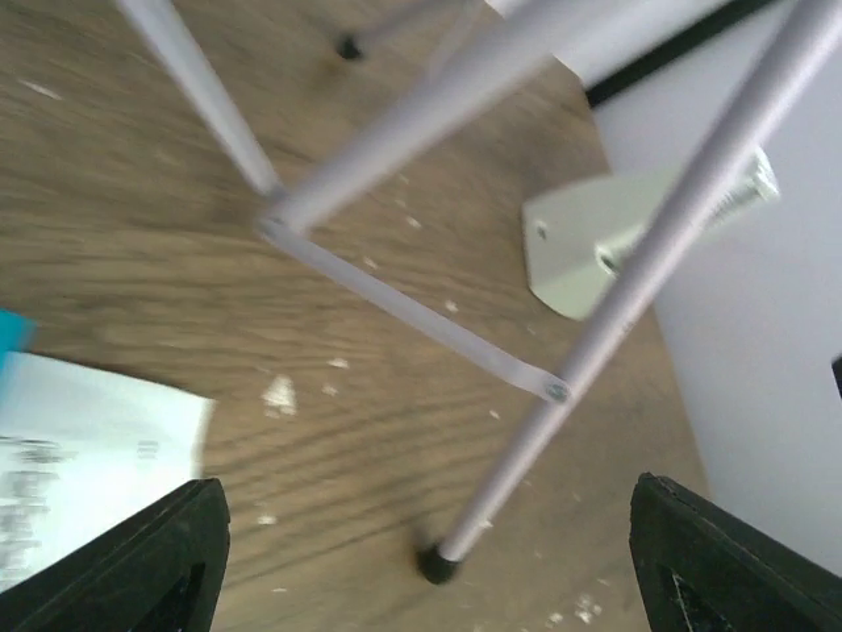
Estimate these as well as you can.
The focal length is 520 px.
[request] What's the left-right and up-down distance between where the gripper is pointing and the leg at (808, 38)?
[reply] 0.091 m right / 0.081 m up
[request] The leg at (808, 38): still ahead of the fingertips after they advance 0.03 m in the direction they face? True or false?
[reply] true
